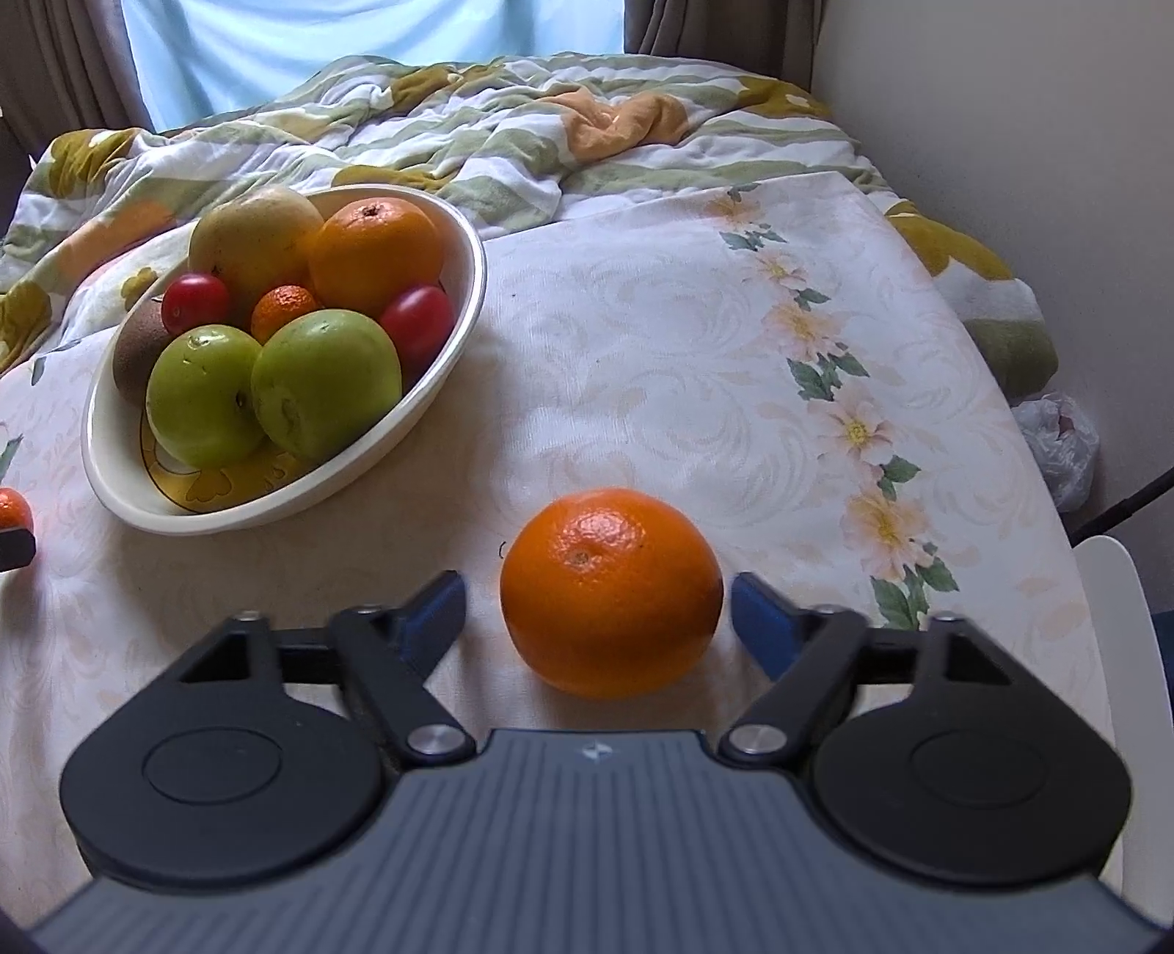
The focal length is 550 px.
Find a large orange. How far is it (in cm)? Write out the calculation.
Position in the image: (609, 581)
Endpoints: (503, 614), (720, 571)
Apparent span = sqrt((720 - 503)^2 + (614 - 571)^2) = 221 px
True span: about 5.2 cm
Distance = focal length * true span / apparent span = 550 * 5.2 / 221 = 12.9 cm
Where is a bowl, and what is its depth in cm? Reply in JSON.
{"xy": [124, 481], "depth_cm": 15.6}
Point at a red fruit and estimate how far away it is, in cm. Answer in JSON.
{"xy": [197, 299], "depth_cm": 16.7}
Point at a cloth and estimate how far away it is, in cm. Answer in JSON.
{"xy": [752, 356], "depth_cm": 22.0}
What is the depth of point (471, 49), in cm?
108.2
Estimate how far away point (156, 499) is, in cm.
16.4
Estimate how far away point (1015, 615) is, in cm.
15.0
